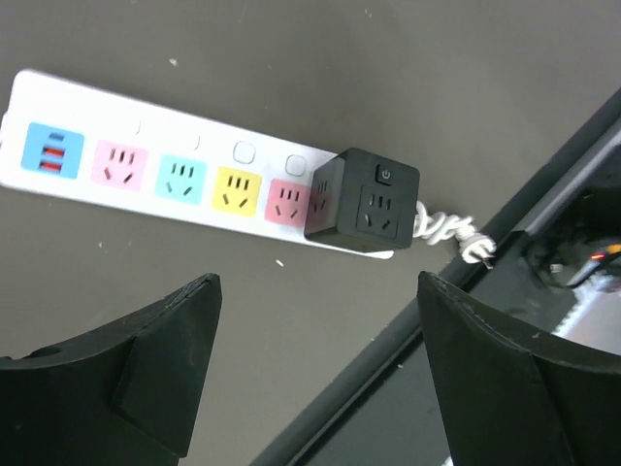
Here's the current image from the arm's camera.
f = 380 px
<question>In a mirror-image copy of this picture, where would the white power strip @ (81,143) be relative to the black cube plug adapter @ (363,191): left or right?
A) right
B) left</question>
<answer>A)</answer>
<question>Which side of the white power strip @ (81,143) is the black cube plug adapter @ (363,191) not on, right or left?
A) left
B) right</question>
<answer>A)</answer>
